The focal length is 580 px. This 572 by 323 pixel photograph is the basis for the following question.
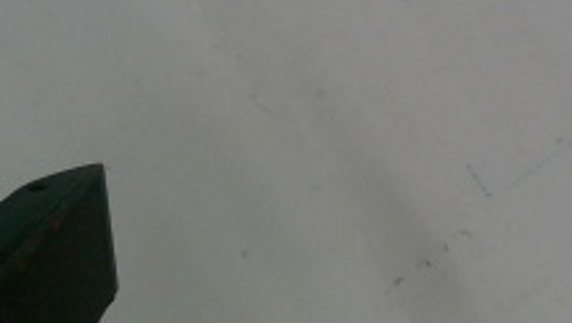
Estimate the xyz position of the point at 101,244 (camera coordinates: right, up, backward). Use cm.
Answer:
(-3.0, -1.4, -9.6)

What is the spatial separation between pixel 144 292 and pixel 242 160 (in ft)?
0.198

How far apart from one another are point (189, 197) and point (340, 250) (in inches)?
2.27

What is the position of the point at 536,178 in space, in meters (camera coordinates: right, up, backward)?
(0.090, -0.006, -0.201)

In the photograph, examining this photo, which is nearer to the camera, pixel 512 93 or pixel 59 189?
pixel 59 189

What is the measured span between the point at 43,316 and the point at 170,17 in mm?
149

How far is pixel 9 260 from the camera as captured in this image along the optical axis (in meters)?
0.071

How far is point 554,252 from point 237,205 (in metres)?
0.116

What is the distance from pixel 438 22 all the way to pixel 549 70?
4.3 centimetres

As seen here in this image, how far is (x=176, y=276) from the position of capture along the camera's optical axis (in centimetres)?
21.3

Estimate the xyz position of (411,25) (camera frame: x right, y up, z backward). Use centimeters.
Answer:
(4.5, 4.9, -20.2)

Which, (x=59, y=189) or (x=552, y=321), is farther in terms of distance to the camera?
(x=552, y=321)

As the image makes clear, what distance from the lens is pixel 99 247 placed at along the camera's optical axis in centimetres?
9.5

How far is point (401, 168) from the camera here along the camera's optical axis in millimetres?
205

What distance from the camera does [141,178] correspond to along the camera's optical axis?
0.695 ft

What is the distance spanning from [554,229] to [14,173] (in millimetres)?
196

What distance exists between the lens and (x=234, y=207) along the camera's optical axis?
8.26 inches

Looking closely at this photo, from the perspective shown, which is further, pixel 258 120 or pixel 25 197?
pixel 258 120

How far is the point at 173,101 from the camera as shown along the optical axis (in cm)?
21.0

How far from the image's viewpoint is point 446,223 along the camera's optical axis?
204mm

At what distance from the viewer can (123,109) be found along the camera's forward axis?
211mm
